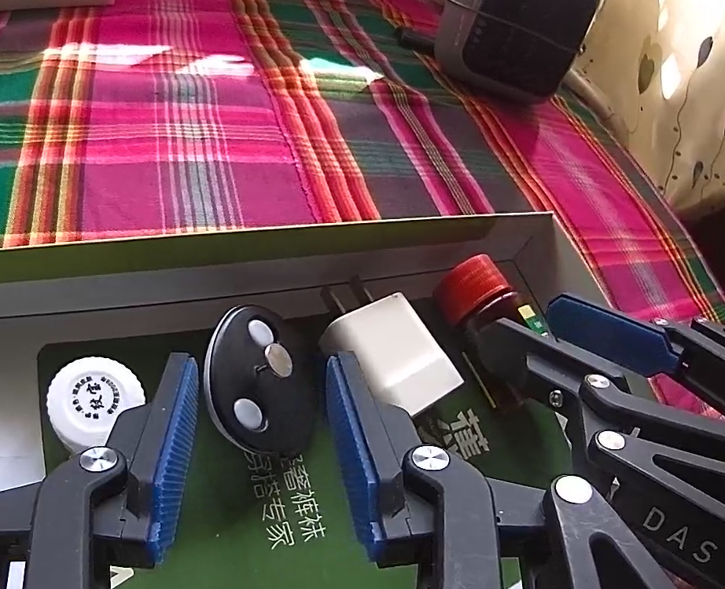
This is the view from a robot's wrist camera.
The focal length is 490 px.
Q1. Distance of the white glossy two-pin charger cube near (390, 356) from the lens?
A1. about 15.1 centimeters

Q2. Give the depth of the surface at (420, 499) relative to the camera.
A2. about 8.2 centimeters

Q3. the depth at the white ribbed screw cap near (93, 400)?
A3. about 10.8 centimeters

Q4. Depth-wise, which is further back, the surface at (303, 243) or the surface at (277, 429)?
A4. the surface at (303, 243)

Q5. In this picture, how far from the camera is the green printed liner near (343, 236)?
A5. about 15.9 centimeters

Q6. What's the range from the camera to the surface at (447, 228)?
A6. about 18.1 centimeters

